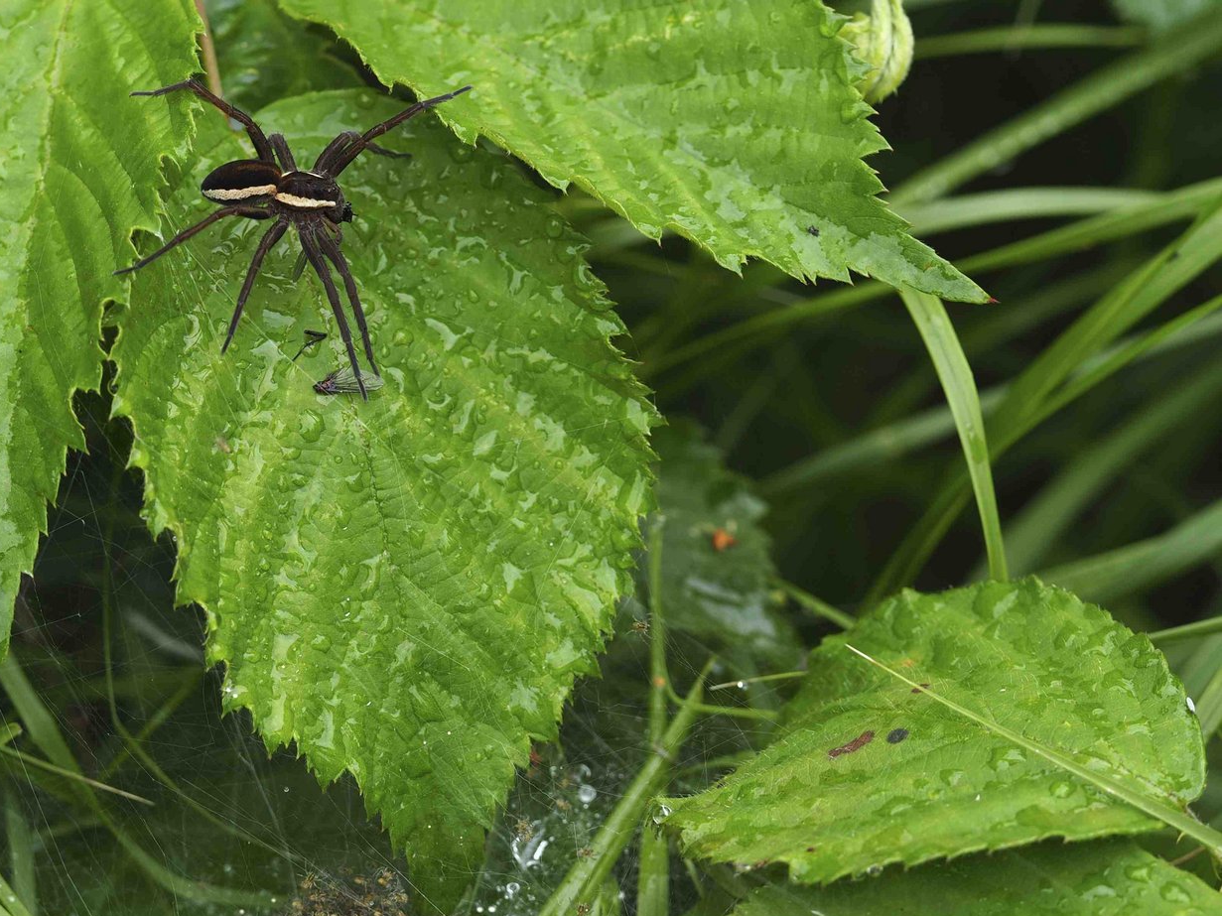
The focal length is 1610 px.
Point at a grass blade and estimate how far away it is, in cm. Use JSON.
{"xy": [963, 417], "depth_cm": 21.5}
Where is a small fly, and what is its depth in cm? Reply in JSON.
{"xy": [340, 373], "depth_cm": 18.6}
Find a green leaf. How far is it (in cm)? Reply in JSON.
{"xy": [406, 486], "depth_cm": 18.4}
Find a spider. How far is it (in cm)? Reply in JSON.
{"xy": [294, 209], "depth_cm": 18.6}
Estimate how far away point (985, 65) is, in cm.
28.8
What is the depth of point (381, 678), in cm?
18.0
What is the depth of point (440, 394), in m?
0.186
